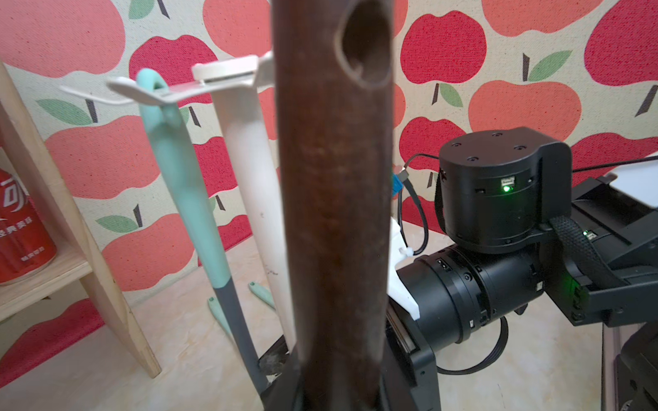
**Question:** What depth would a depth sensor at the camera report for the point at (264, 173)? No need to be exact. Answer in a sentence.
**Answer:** Its depth is about 13 cm.

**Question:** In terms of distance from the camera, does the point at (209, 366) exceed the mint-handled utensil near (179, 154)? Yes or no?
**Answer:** yes

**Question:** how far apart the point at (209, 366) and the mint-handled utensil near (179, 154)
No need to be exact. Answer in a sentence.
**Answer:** I'd say 43 cm.

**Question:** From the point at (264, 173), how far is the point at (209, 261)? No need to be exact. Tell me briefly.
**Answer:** roughly 6 cm

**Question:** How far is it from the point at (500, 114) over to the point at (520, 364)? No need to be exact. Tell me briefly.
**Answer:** roughly 42 cm

